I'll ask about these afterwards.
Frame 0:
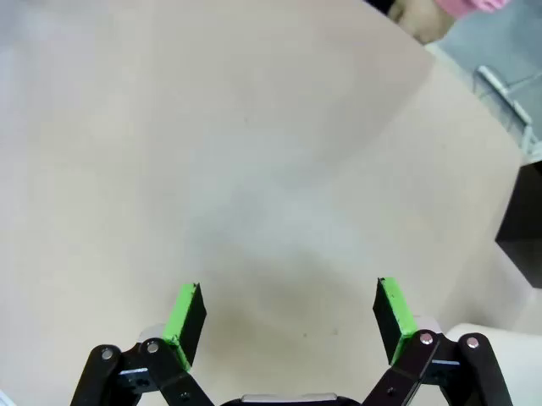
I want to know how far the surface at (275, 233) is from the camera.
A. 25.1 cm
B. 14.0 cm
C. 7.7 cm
A. 25.1 cm
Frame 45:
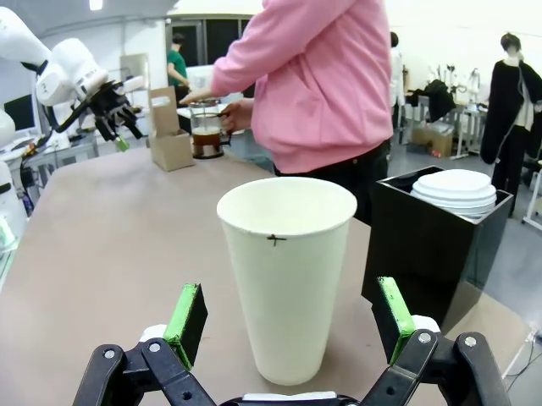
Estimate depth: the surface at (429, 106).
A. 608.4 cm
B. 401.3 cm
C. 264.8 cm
B. 401.3 cm
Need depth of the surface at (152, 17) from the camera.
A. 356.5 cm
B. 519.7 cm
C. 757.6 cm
B. 519.7 cm
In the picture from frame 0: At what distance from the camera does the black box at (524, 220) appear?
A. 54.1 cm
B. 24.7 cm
B. 24.7 cm
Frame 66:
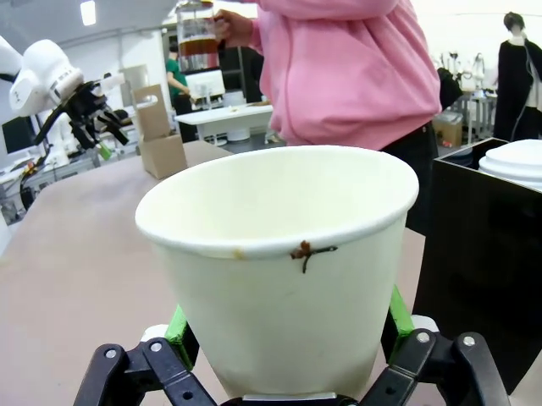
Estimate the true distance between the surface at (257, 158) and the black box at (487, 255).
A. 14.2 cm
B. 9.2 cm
A. 14.2 cm
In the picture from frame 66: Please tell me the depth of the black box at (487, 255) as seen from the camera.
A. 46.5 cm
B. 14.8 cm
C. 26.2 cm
B. 14.8 cm
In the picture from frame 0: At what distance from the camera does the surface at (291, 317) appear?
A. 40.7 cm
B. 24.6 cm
B. 24.6 cm
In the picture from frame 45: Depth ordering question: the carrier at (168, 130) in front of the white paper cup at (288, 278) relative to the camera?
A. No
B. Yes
A. No
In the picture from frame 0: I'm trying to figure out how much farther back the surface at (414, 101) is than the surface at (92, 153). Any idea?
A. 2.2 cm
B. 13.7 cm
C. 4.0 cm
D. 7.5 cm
C. 4.0 cm
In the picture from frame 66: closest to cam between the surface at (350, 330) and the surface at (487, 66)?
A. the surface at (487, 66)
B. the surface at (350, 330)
B. the surface at (350, 330)
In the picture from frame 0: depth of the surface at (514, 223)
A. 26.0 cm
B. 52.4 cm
A. 26.0 cm
